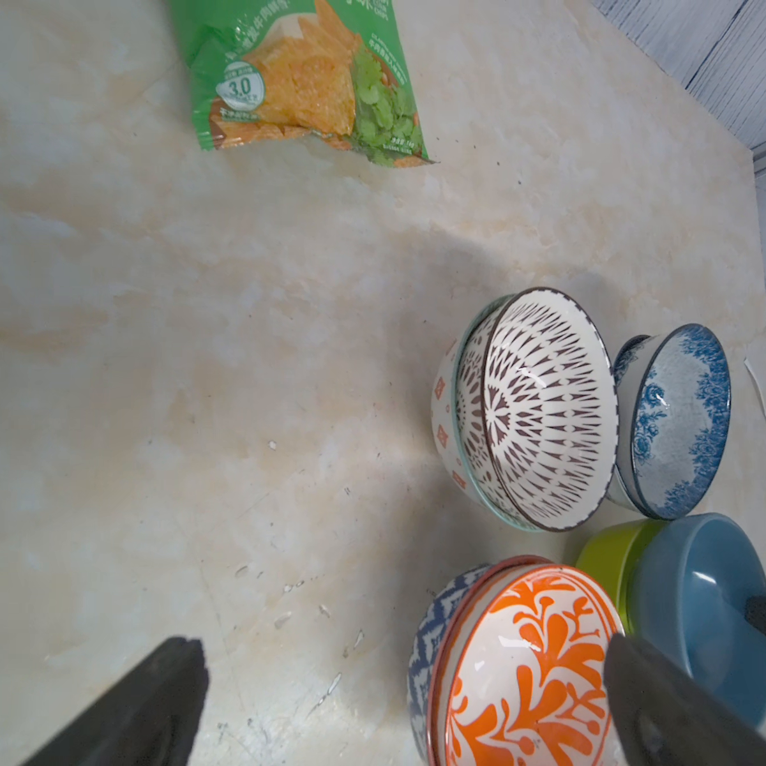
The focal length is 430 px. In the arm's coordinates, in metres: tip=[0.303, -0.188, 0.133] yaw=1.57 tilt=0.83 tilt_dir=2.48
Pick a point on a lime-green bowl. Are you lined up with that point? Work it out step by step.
Lime-green bowl: at (612, 554)
Going straight down, the gripper lands at: (239, 555)
Offset right in the image ~ 0.230 m
Offset up in the image ~ -0.017 m
Image right, in the arm's axes = (cos(yaw), sin(yaw)) = (cos(1.57), sin(1.57)) = (0.001, 1.000)
Image up, in the arm's axes = (-sin(yaw), cos(yaw)) = (-1.000, 0.001)
Move = offset right * image right + offset up * image up = 0.230 * (0.001, 1.000) + (-0.017) * (-1.000, 0.001) = (0.017, 0.230) m
Target = tip + move = (0.303, -0.188) + (0.017, 0.230) = (0.320, 0.042) m
Length of the move = sqrt(0.017**2 + 0.230**2) = 0.231 m
Lined up (within 0.02 m)? 0.231 >= 0.02, so no
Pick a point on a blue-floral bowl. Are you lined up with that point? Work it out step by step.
Blue-floral bowl: at (671, 368)
Going straight down, the gripper lands at: (239, 555)
Offset right in the image ~ 0.267 m
Offset up in the image ~ 0.099 m
Image right, in the arm's axes = (cos(yaw), sin(yaw)) = (cos(1.57), sin(1.57)) = (0.001, 1.000)
Image up, in the arm's axes = (-sin(yaw), cos(yaw)) = (-1.000, 0.001)
Move = offset right * image right + offset up * image up = 0.267 * (0.001, 1.000) + 0.099 * (-1.000, 0.001) = (-0.099, 0.267) m
Target = tip + move = (0.303, -0.188) + (-0.099, 0.267) = (0.204, 0.079) m
Length of the move = sqrt((-0.099)**2 + 0.267**2) = 0.285 m
Lined up (within 0.02 m)? 0.285 >= 0.02, so no
